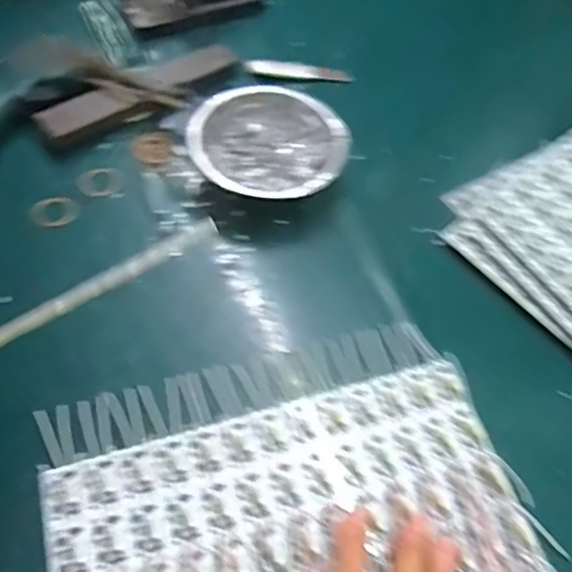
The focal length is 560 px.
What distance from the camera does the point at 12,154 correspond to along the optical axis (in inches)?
19.19

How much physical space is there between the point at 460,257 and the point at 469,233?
2.1 centimetres

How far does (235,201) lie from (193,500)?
0.786ft

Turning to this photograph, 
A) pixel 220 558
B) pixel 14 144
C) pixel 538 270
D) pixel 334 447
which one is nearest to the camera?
pixel 220 558

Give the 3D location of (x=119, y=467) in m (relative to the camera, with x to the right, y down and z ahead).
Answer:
(-0.108, 0.118, 0.367)

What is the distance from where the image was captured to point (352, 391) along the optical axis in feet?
1.331

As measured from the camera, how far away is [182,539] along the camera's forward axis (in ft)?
1.139

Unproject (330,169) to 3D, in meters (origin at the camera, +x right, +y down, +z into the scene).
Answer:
(0.038, -0.099, 0.476)

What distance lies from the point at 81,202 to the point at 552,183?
0.401 meters

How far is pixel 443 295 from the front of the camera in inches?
17.86

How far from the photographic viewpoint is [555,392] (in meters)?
0.416

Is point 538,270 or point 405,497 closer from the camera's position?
point 405,497

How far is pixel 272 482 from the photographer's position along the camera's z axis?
0.369 meters

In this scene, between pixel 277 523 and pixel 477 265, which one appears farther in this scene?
pixel 477 265

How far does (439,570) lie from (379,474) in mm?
67

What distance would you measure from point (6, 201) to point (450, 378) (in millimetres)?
383

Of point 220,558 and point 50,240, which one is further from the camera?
point 50,240

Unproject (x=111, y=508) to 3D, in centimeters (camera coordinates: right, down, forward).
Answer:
(-10.9, 13.9, 35.2)

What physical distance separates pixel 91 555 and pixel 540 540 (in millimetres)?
280

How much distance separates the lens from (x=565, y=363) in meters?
0.426

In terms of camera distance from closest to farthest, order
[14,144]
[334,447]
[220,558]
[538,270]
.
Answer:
[220,558], [334,447], [538,270], [14,144]

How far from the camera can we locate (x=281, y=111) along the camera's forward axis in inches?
19.92

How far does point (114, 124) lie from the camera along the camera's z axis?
514 mm
